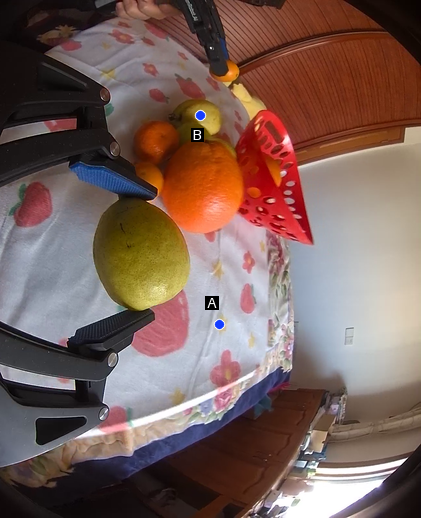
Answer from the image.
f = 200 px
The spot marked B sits 199 mm from the camera.
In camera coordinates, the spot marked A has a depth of 246 mm.
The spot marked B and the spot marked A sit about 263 mm from each other.
